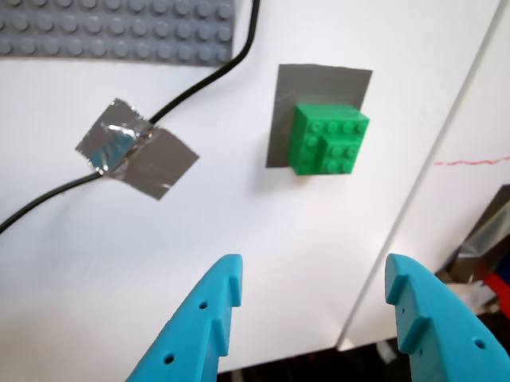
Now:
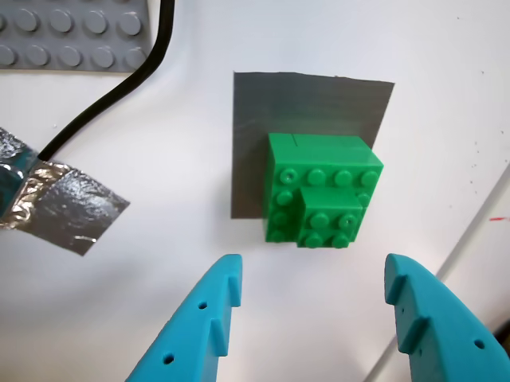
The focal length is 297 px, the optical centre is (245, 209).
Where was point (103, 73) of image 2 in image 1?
[199, 65]
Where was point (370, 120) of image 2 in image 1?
[359, 95]
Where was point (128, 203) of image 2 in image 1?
[198, 157]
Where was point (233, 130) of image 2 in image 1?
[274, 102]
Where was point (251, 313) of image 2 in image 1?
[271, 247]
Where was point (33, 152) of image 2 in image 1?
[143, 119]
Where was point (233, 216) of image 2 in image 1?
[267, 166]
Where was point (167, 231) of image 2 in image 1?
[221, 179]
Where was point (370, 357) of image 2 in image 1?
[353, 285]
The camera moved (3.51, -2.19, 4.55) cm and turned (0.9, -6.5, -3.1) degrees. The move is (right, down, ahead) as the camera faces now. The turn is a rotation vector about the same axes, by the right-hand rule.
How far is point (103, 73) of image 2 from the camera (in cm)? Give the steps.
In image 1: (199, 65)
Lens distortion: small
Corrected for the turn = (199, 65) rotated by (-0.9, 6.5, 3.1) degrees = (241, 71)
Parallax in x = 241 - 103 = 138 px
Pixels from centre = 241 - 245 = -4 px
Depth = (focal length * move right - pixels from centre * move ahead) / parallax = (297 * 3.51 - (-4) * 4.55) / 138 = (1042.47 - (-18.2)) / 138 = 1060.67 / 138 = 7.7 cm
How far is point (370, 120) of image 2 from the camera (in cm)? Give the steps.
In image 1: (359, 95)
Lens distortion: small
Corrected for the turn = (359, 95) rotated by (-0.9, 6.5, 3.1) degrees = (405, 102)
Parallax in x = 405 - 370 = 35 px
Pixels from centre = 405 - 245 = 160 px
Depth = (focal length * move right - pixels from centre * move ahead) / parallax = (297 * 3.51 - 160 * 4.55) / 35 = (1042.47 - 728) / 35 = 314.47 / 35 = 9.0 cm
